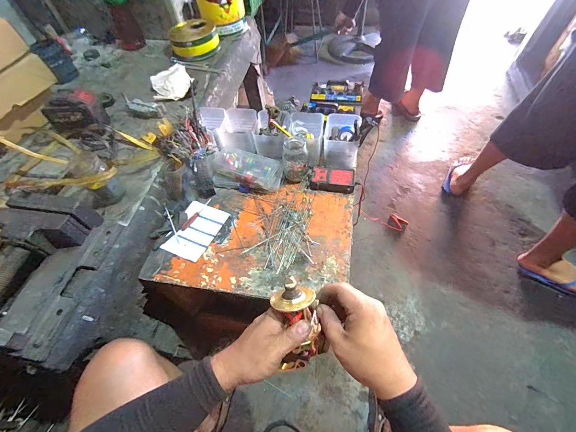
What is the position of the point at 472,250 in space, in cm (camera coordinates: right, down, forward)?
(70.8, 13.2, 107.4)

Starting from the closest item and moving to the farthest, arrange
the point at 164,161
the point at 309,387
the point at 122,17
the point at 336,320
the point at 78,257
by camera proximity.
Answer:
the point at 336,320 → the point at 78,257 → the point at 164,161 → the point at 309,387 → the point at 122,17

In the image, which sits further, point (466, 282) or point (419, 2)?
point (419, 2)

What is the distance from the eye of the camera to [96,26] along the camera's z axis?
1027mm

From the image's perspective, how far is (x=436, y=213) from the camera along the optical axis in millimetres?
1193

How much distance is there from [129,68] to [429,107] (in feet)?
4.951

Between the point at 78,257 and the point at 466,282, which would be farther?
the point at 466,282

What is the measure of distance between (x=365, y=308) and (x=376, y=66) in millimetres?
1336

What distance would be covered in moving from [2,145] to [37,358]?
48.5 cm

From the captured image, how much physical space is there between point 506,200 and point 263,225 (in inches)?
46.85

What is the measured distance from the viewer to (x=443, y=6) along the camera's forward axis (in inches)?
45.35

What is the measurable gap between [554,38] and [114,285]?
7.184 ft

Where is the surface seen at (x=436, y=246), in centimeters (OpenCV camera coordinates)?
(58.7, 12.1, 110.7)

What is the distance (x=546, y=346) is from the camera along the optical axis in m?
0.869

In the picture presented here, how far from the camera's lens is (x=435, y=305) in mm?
981

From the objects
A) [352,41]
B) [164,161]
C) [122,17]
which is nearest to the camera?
[164,161]

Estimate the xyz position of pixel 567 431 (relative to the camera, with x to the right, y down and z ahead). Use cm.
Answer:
(76.2, 58.8, 76.3)

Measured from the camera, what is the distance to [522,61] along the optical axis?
162.3 centimetres

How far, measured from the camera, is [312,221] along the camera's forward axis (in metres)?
0.644

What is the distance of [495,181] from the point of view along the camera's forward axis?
1291 millimetres

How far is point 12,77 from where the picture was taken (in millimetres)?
697

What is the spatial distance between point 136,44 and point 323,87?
0.822 metres

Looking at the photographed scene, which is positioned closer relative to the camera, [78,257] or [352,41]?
[78,257]
